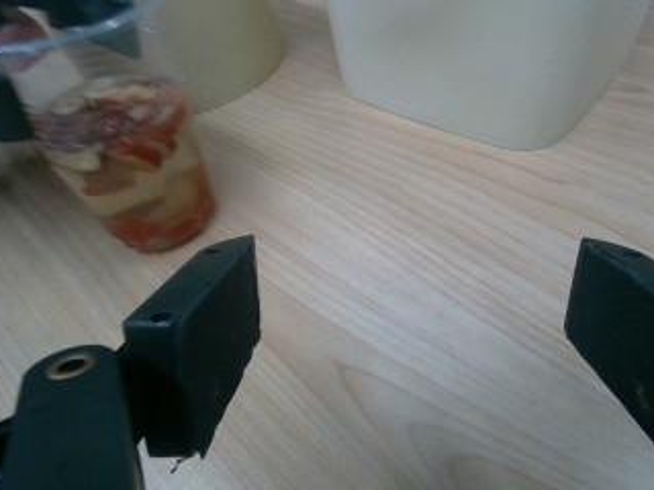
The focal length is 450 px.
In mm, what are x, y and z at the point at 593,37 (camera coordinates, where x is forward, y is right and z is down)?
(170, 109, -85)

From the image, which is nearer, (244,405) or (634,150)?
(244,405)

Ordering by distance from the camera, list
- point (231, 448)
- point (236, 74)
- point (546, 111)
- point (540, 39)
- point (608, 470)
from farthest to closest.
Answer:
point (236, 74), point (546, 111), point (540, 39), point (231, 448), point (608, 470)

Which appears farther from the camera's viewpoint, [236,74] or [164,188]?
[236,74]

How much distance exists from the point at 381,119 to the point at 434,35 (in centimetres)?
6.0

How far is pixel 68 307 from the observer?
0.644 ft

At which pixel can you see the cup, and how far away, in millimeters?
(129,162), 170 millimeters

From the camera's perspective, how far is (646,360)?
0.233 feet

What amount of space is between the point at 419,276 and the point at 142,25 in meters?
0.131

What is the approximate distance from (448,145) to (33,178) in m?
0.234

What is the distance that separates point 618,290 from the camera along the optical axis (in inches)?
3.09

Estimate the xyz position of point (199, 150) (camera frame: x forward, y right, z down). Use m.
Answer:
(0.193, -0.053, -0.040)

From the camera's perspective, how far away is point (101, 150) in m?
0.163

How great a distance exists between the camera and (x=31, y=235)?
233 mm

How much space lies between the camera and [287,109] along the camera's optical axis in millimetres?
275

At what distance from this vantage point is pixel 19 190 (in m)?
0.263

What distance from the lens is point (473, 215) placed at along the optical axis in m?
0.189

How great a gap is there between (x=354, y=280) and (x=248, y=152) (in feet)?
0.369
